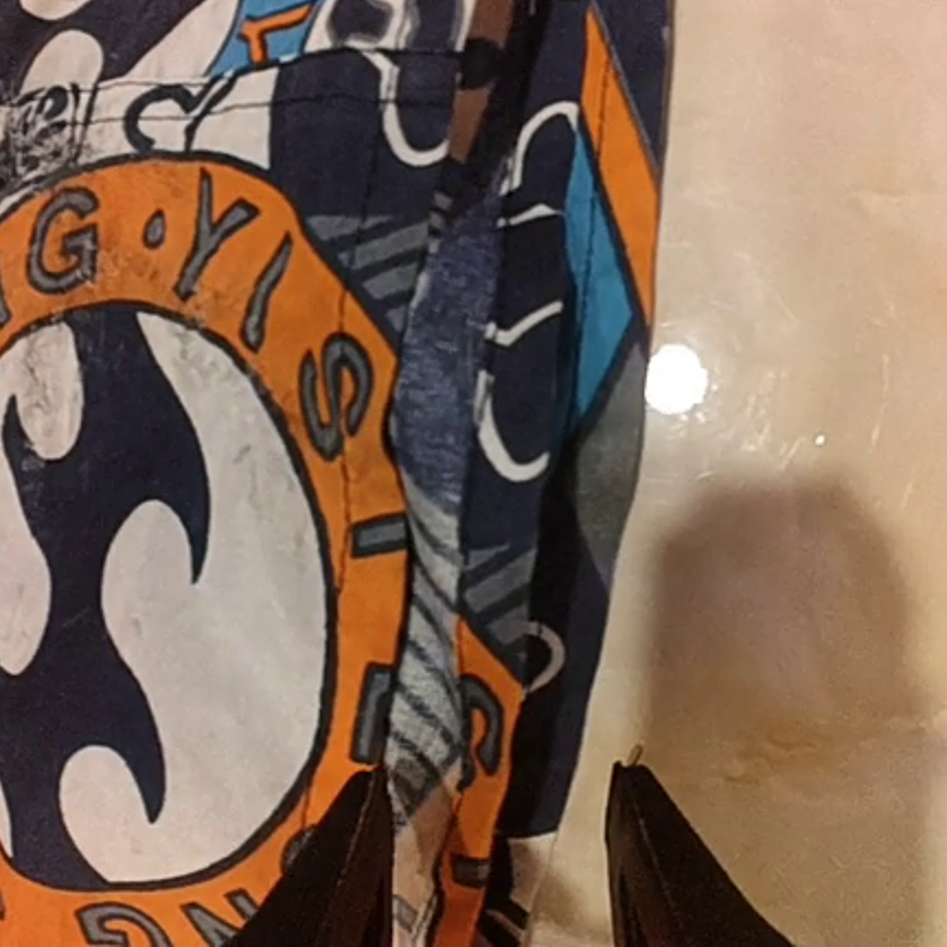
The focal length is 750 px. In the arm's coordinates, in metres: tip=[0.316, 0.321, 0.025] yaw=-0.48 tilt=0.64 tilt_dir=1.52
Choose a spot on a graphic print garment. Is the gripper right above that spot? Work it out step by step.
Graphic print garment: pixel (220, 222)
Spot straight below the gripper: (521, 777)
Gap right in the image ≈ -0.052 m
Gap up in the image ≈ 0.094 m
Image right, in the arm's axes = (cos(yaw), sin(yaw)) = (cos(-0.48), sin(-0.48)) = (0.887, -0.462)
Image up, in the arm's axes = (-sin(yaw), cos(yaw)) = (0.462, 0.887)
Move = gap right × image right + gap up × image up = -0.052 × (0.887, -0.462) + 0.094 × (0.462, 0.887) = (-0.003, 0.107) m
Goal = tip + move = (0.316, 0.321) + (-0.003, 0.107) = (0.313, 0.428) m
Length of the move = √((-0.003)² + 0.107²) = 0.107 m
Lined up (within 0.02 m)? 0.107 ≥ 0.02, so no
